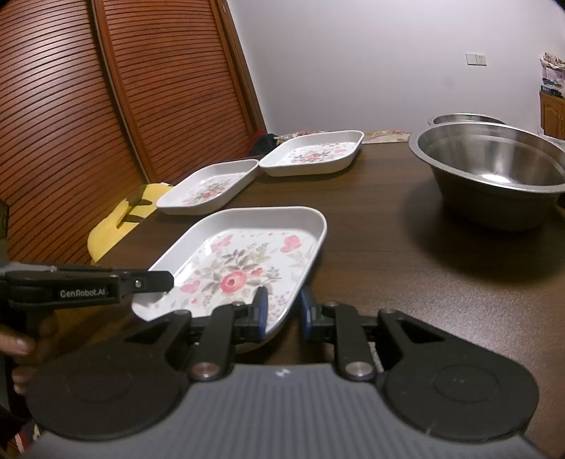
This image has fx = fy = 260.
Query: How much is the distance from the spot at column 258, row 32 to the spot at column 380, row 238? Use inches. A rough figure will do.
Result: 91 inches
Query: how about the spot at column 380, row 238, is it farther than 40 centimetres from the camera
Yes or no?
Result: no
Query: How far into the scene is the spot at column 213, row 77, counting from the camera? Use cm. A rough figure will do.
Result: 105 centimetres
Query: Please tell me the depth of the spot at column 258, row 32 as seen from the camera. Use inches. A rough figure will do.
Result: 68 inches
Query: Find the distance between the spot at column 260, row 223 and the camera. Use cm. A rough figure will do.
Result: 20 centimetres
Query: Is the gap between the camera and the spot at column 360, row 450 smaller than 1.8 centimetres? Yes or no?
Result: no
